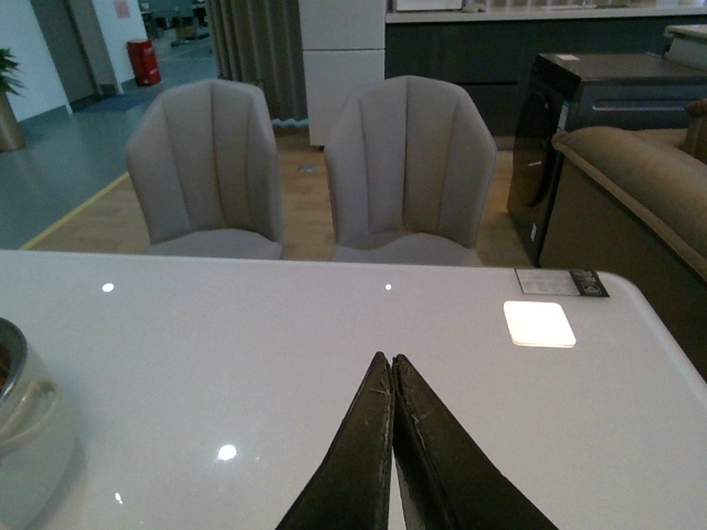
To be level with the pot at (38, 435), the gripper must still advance one hundred seventy-two millimetres.
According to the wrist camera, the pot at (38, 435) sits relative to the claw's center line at two hundred thirty-five millimetres down.
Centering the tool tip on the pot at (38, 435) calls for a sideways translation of two hundred seventy-five millimetres left.
